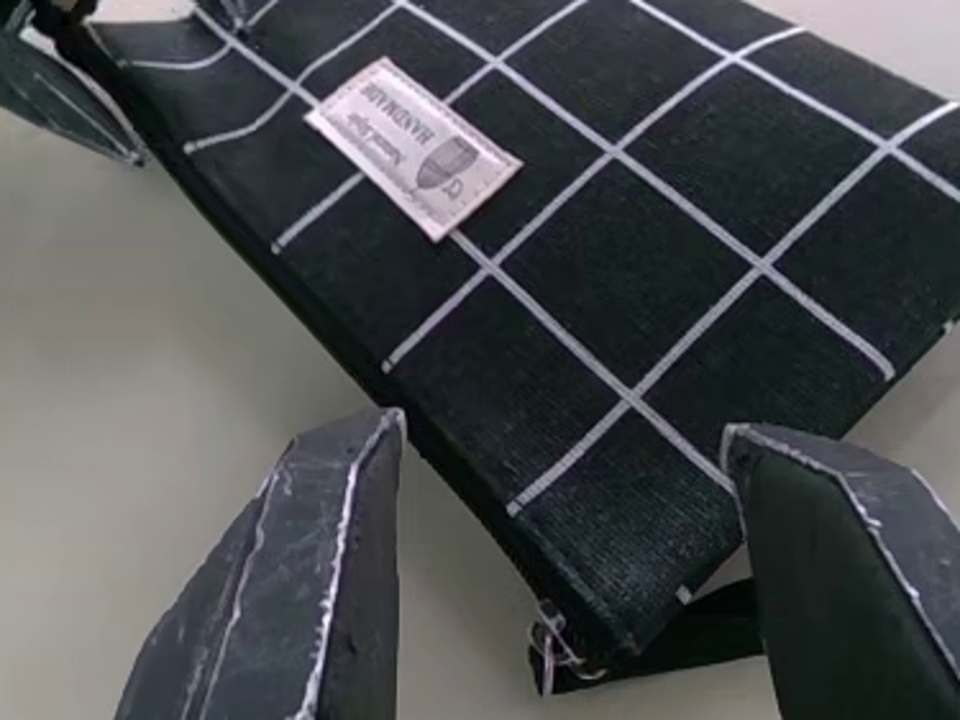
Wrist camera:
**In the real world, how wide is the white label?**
2.5 centimetres

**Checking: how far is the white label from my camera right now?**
23.7 centimetres

